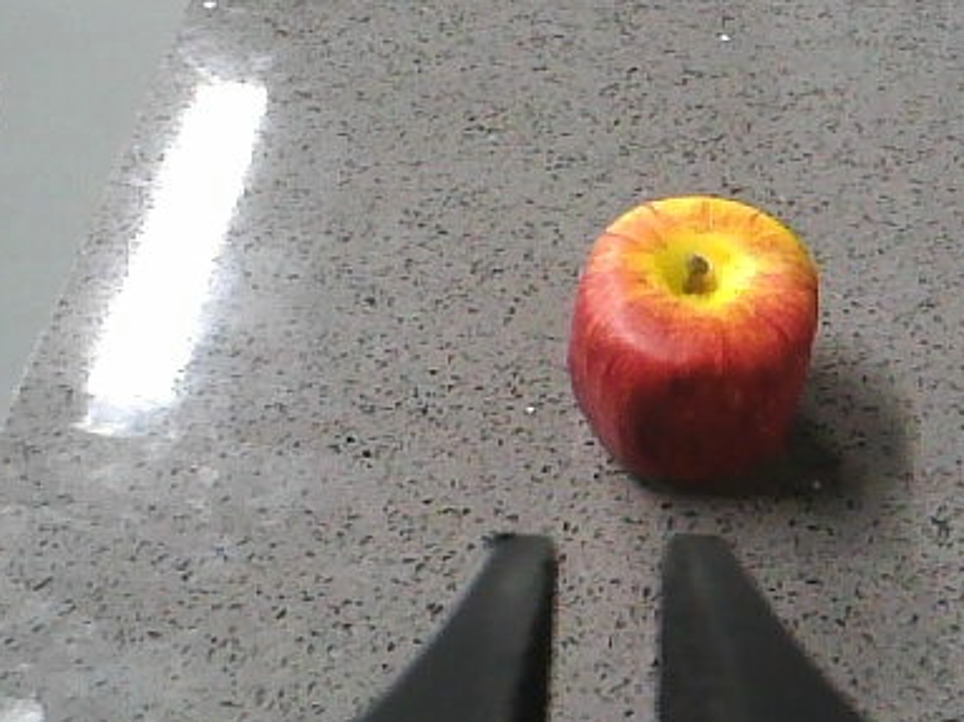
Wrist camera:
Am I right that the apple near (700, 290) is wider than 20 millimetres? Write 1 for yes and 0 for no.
1

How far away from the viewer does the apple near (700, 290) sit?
Roughly 31.7 centimetres.

